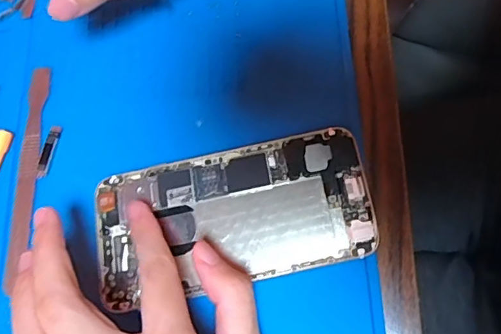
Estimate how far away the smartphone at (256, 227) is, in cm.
23.8
